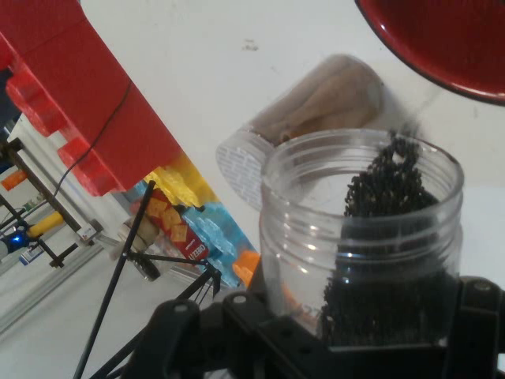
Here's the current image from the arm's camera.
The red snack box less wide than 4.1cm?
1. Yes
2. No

2

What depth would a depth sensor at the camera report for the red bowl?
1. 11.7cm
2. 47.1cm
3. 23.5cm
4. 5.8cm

3

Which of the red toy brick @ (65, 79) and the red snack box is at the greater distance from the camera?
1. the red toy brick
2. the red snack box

2

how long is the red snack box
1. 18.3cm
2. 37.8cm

1

